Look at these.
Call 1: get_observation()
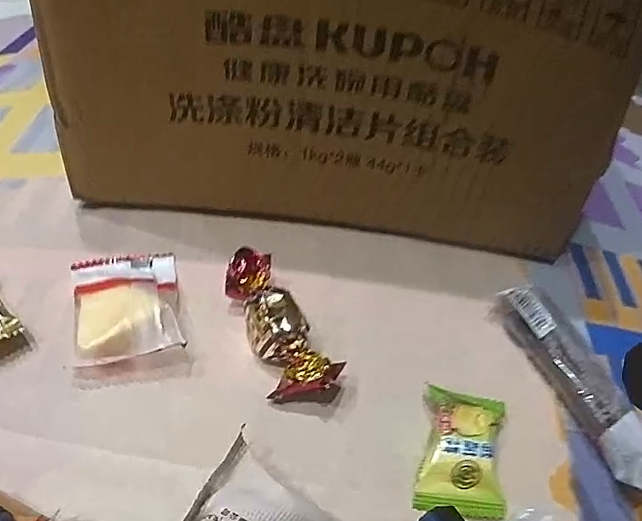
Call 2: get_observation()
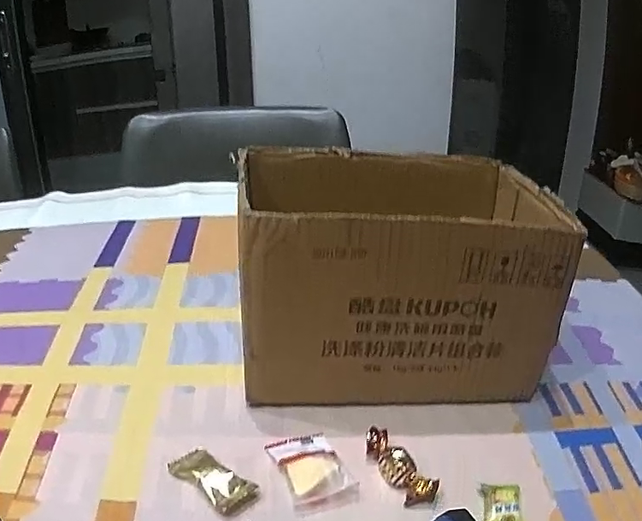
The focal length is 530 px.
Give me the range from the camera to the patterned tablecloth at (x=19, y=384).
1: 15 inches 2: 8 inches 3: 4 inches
1
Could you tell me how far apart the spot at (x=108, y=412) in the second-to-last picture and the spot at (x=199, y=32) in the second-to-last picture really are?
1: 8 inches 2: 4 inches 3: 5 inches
3
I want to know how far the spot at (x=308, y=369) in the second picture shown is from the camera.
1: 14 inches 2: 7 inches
1
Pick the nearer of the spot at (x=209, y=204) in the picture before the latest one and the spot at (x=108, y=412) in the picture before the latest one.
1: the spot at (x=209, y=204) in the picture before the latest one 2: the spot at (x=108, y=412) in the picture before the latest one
2
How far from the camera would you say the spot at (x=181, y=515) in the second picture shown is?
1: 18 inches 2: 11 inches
2
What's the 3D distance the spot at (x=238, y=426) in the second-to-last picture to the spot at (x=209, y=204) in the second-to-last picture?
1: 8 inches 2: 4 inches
2
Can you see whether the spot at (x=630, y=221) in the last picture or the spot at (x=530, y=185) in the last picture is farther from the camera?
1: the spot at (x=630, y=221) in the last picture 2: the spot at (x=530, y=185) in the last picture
1
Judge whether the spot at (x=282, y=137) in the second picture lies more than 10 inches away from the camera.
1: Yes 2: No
1
